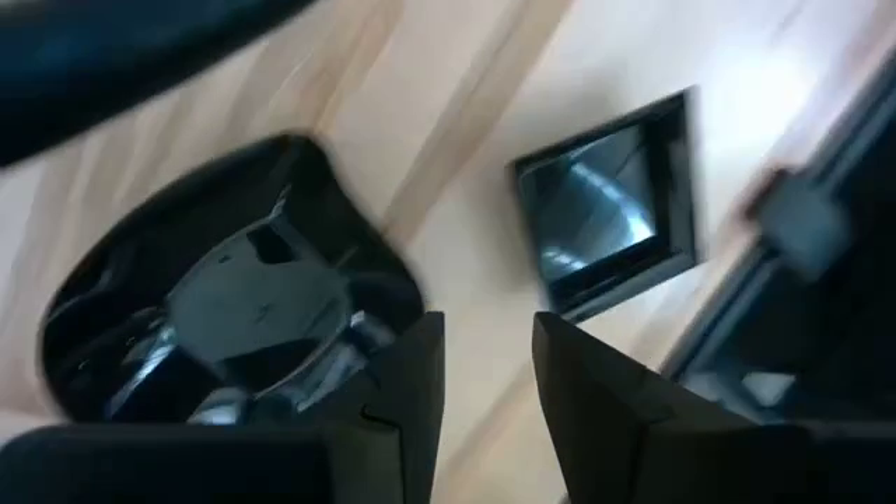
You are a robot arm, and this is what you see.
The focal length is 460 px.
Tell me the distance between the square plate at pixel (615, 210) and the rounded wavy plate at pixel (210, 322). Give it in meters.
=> about 0.129 m
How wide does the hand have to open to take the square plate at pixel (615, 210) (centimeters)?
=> about 5.9 cm
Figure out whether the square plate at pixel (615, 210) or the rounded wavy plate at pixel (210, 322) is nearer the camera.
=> the rounded wavy plate
